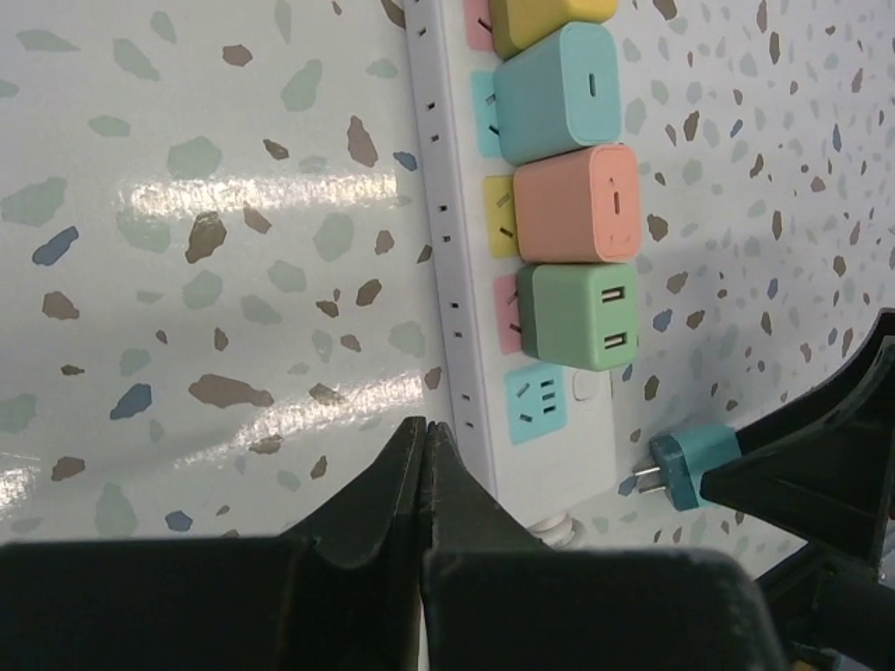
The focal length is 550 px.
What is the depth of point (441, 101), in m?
0.221
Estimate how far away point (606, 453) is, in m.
0.277
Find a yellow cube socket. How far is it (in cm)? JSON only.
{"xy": [520, 21], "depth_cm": 20.5}
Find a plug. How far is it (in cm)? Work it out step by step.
Pixel: (576, 199)
Endpoints: (514, 209), (637, 202)
Size in pixels = √((637 - 514)² + (209 - 202)²) = 123 px
Actual size ≈ 4.8 cm
Depth = focal length · actual size / size in pixels = 550 · 4.8 / 123 = 21.5 cm
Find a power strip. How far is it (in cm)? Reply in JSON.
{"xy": [533, 420], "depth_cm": 25.0}
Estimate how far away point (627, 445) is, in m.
0.329
